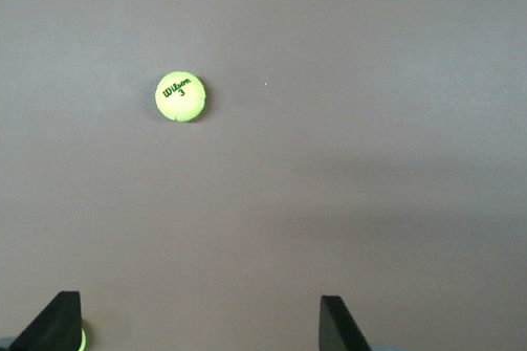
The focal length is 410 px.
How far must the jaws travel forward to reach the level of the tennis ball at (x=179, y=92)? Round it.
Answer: 0.39 m.
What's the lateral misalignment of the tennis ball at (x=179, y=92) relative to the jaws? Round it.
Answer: Left: 0.05 m.
